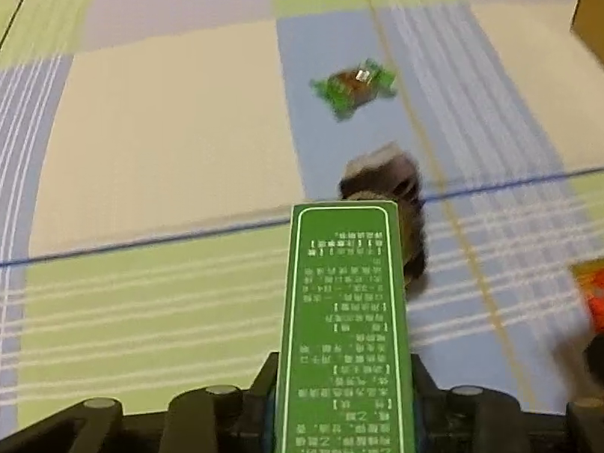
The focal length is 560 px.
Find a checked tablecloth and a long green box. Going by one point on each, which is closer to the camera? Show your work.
Checked tablecloth: pixel (136, 144), depth: about 30.0 cm
Long green box: pixel (344, 353), depth: about 12.3 cm
Compare the depths: 12.3 < 30.0
Answer: long green box
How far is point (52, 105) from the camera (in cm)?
31.9
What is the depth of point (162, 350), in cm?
22.9
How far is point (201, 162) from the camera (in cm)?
29.4
